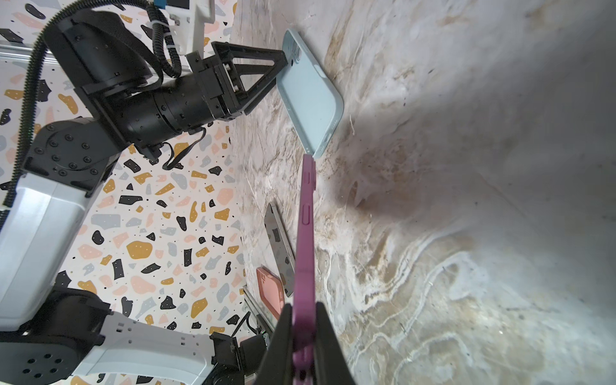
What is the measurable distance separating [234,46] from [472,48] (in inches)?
8.28

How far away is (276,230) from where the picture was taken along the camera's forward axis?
1.237 ft

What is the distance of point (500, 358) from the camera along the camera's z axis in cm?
11.1

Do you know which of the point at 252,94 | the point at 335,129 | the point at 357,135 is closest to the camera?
the point at 357,135

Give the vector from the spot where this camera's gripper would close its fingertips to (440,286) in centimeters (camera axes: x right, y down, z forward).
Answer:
(8.7, 0.6, 4.1)

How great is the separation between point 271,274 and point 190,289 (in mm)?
425

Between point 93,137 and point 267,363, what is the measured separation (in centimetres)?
27.9

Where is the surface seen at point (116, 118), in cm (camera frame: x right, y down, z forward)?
(-21.1, -7.6, 24.3)

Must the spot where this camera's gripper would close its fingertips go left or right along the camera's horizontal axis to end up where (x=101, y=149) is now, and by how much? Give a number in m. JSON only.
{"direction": "left", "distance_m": 0.214}

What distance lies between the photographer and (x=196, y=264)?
2.401 feet

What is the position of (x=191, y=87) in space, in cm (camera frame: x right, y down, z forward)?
(-12.9, -11.1, 24.8)

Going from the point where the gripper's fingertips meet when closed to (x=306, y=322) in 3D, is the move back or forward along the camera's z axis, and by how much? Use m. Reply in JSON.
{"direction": "back", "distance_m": 0.022}

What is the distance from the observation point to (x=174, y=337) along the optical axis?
383 mm

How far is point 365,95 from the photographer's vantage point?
0.578 feet

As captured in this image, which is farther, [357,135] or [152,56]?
[152,56]

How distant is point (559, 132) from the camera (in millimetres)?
87

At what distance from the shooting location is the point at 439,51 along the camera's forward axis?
12.4 centimetres

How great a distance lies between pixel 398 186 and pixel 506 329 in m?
0.090

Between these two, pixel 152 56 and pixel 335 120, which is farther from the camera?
pixel 152 56

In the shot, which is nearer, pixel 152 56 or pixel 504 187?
pixel 504 187

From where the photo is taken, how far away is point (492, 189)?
10.8 centimetres

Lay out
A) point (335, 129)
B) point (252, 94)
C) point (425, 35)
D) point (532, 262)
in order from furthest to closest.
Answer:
point (252, 94), point (335, 129), point (425, 35), point (532, 262)

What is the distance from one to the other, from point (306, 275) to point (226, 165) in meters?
0.784

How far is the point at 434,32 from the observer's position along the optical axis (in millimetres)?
125

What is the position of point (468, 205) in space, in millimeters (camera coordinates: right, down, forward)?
(90, 7, 118)

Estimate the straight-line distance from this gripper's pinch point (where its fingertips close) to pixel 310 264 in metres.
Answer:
0.025

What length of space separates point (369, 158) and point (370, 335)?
0.150 m
